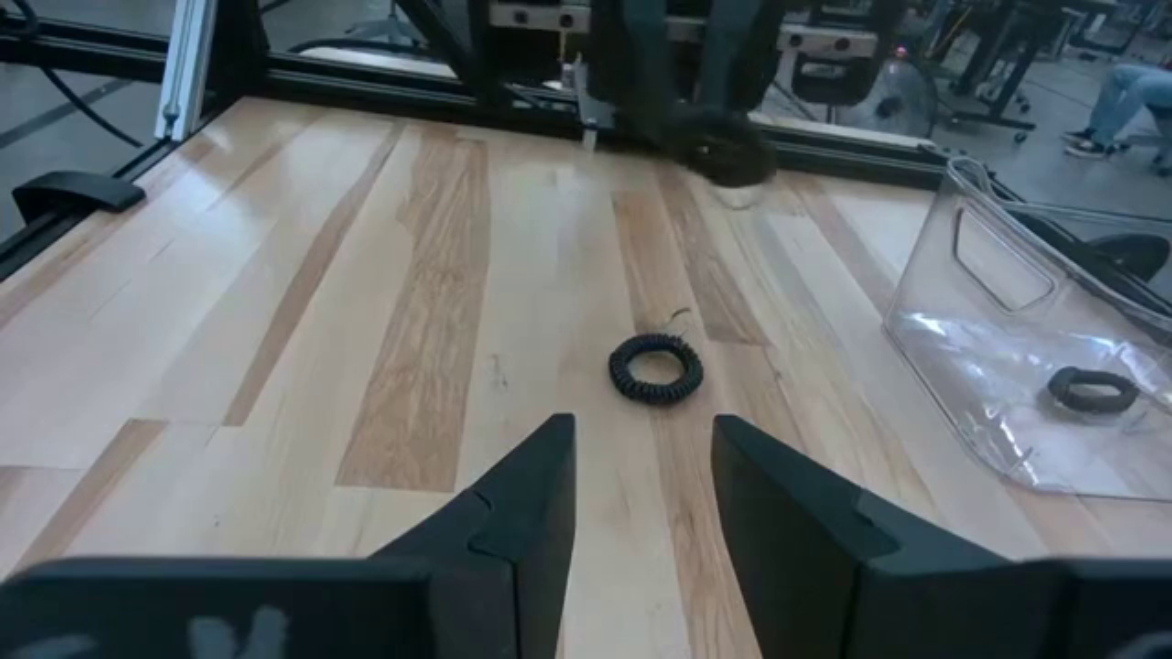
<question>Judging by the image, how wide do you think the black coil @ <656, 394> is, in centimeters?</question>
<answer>4.8 cm or so.</answer>
